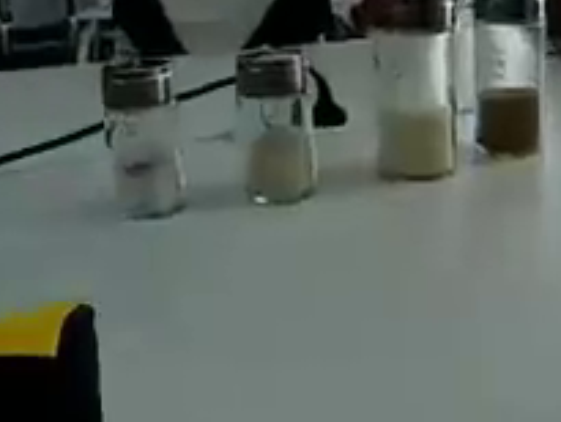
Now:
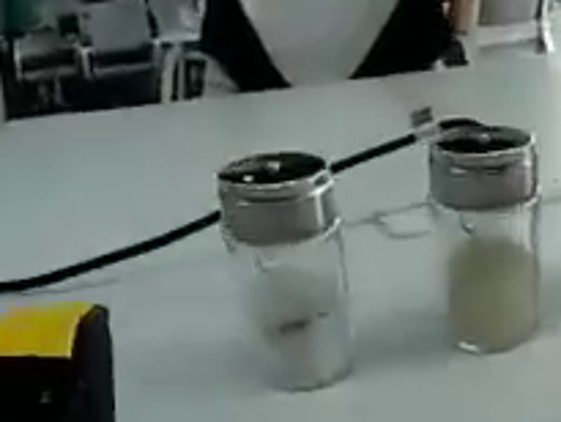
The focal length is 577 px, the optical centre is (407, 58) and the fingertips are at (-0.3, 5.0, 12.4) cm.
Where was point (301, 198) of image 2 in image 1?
[150, 78]
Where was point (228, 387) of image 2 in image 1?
[95, 220]
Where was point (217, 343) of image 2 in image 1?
[92, 198]
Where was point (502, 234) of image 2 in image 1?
[289, 125]
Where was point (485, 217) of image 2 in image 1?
[272, 106]
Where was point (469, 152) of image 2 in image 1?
[262, 61]
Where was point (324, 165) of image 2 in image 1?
[167, 63]
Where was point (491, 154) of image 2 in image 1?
[274, 62]
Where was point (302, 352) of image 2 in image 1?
[145, 188]
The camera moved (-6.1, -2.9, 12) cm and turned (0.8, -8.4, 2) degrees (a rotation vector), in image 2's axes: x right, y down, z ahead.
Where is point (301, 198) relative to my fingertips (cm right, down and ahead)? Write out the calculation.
In image 1: (150, 78)
Lens distortion: large, but it mostly cancels out here
Corrected for the turn = (150, 78) rotated by (-0.8, 8.4, -2) degrees = (247, 92)
Parallax in y = 92 - 198 = -106 px
Pixels from centre = 92 - 58 = 34 px
Depth = (focal length · move down - pixels from centre · move ahead) / parallax = (577 · (-2.9) - 34 · 12) / (-106) = (-1673.3 - 408) / (-106) = -2081.3 / (-106) = 19.6 cm
Right of the camera ≈ -3.7 cm
Down from the camera ≈ 4.9 cm
Offset = (right, down, depth) - fingertips = (-3.7, 4.9, 19.6) - (-0.3, 5.0, 12.4) = (-3.4, -0.1, 7.2) cm
Would the fingertips close on that exact spot? no
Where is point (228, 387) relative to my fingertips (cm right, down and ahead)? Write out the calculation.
In image 1: (95, 220)
Lens distortion: too large to triangulate
Estimated depth ≈ 19.8 cm
Right of the camera ≈ -7.3 cm
Down from the camera ≈ 13.3 cm
Offset = (right, down, depth) - fingertips = (-7.3, 13.3, 19.8) - (-0.3, 5.0, 12.4) = (-7.0, 8.3, 7.4) cm
Would the fingertips close on that exact spot? no
